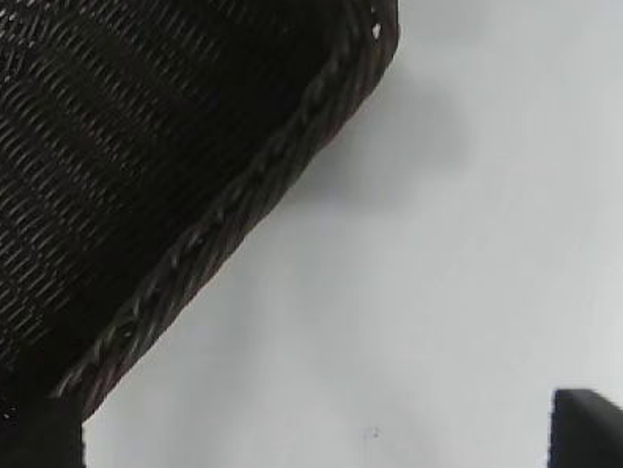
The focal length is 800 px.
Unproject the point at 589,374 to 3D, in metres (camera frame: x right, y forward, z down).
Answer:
(0.109, 0.319, 0.055)

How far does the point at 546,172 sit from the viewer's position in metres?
0.33

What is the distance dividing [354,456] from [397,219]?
0.10 meters

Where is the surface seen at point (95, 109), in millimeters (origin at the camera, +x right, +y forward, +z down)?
(-100, 374, -58)

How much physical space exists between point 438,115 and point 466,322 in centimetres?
8.7

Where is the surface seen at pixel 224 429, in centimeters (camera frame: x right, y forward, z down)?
(-3.8, 35.3, 8.6)

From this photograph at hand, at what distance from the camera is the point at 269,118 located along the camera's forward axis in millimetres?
352

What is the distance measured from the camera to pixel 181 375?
360 mm

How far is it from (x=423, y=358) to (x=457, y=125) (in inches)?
3.88

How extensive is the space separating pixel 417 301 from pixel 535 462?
0.08 meters

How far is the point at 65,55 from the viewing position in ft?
1.25

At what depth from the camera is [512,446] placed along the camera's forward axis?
32.4 cm

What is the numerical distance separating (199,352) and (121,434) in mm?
52

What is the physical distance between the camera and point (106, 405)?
1.201 ft

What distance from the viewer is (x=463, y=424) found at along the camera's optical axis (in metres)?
0.33

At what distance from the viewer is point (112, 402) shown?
36.6 centimetres

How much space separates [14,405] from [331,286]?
154mm

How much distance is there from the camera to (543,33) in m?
0.34
